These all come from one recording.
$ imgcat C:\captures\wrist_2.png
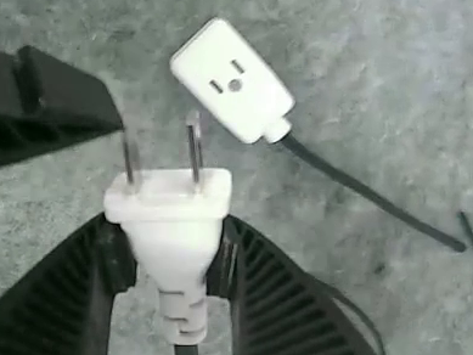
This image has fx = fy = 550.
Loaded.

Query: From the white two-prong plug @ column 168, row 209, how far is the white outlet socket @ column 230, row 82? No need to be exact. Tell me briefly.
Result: That's roughly 13 cm.
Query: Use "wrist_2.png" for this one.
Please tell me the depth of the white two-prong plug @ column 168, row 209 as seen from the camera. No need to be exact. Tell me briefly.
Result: Roughly 11 cm.
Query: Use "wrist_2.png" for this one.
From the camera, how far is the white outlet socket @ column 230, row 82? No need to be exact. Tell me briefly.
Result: 22 cm from the camera.
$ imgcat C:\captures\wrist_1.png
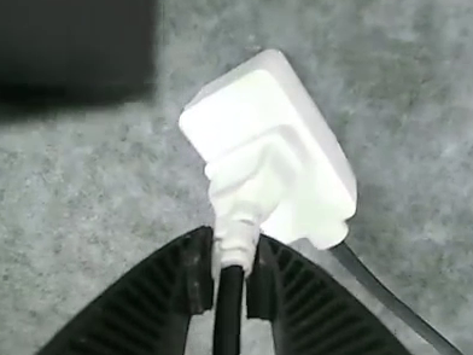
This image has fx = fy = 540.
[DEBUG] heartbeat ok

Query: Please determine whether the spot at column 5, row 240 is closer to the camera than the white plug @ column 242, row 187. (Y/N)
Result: N
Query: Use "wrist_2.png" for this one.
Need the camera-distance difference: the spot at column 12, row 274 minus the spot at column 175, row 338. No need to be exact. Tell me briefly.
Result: About 12 cm further away.
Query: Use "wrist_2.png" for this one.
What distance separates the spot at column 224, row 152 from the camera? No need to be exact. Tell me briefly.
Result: Depth: 26 cm.
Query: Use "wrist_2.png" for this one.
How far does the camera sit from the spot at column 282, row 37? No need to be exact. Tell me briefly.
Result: 24 cm, roughly.
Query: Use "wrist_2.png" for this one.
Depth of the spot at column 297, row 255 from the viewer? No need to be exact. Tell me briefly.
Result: Looks like 28 cm.
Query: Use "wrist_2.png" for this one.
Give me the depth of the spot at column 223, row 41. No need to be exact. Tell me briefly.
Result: Close to 22 cm.
